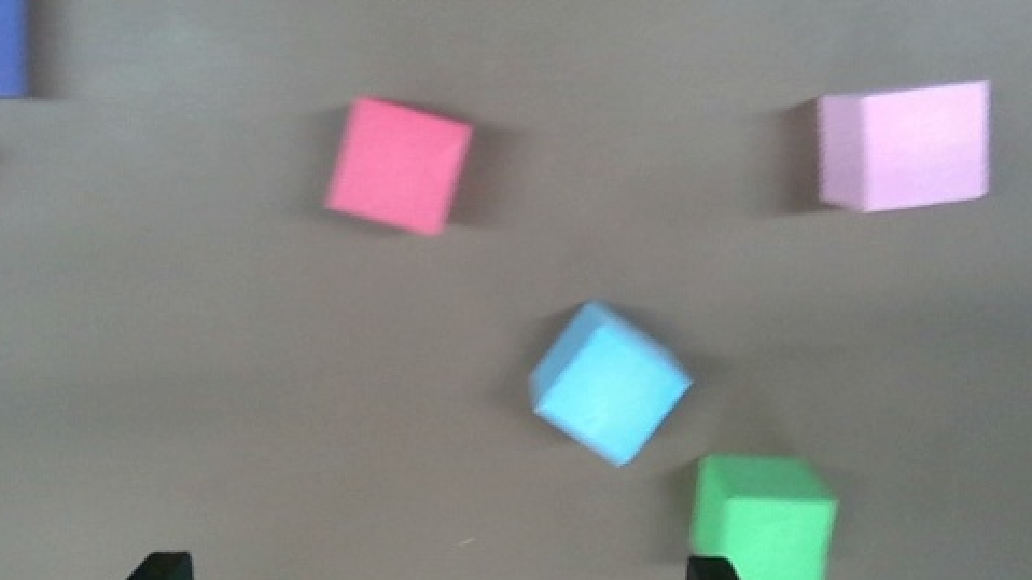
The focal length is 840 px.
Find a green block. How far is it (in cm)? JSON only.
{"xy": [763, 527], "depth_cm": 47.4}
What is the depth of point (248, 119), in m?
0.49
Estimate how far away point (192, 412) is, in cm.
52.7
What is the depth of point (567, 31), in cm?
47.6
